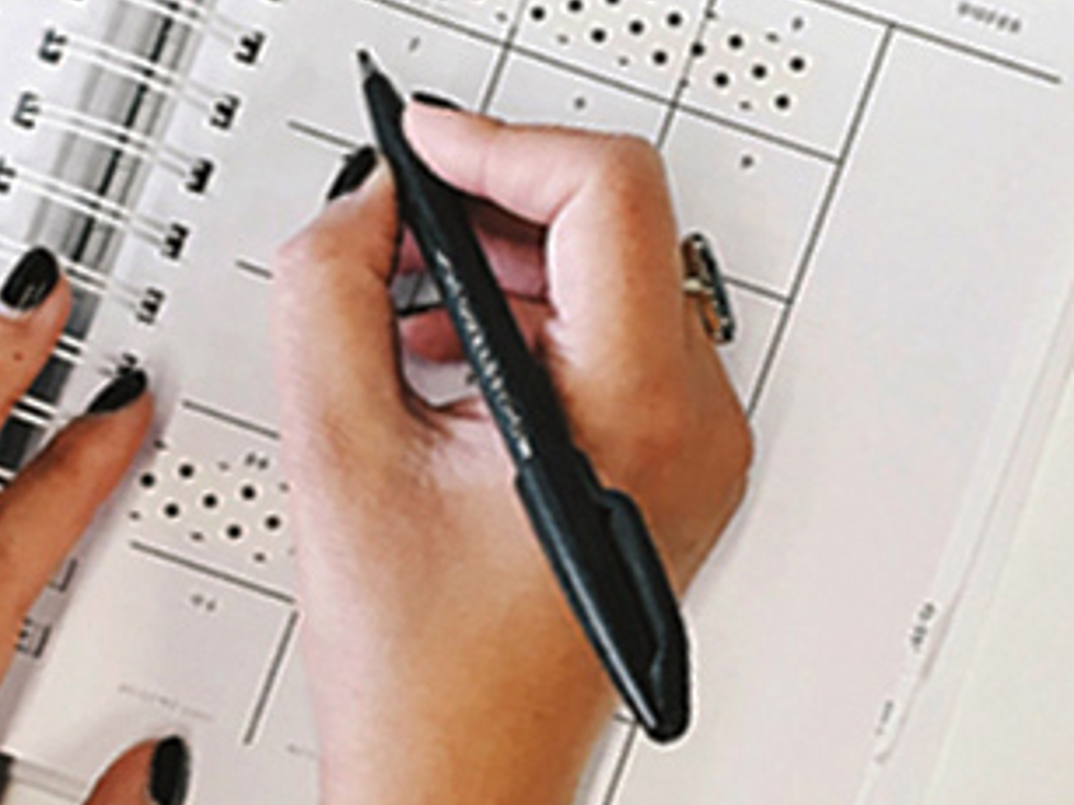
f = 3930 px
please estimate depth for the silver spiral binding near 148,29
around 0.762 metres
From the camera, how far is the black pen near 543,446?
around 0.707 metres
Not the pixel distance, the real one: how far is the black pen near 543,446 from the silver spiral binding near 148,29?
around 0.119 metres
How far back from the lens is the surface at 113,575?
around 0.750 metres
How far into the scene is the surface at 596,631, counting from the camera?
around 0.701 metres
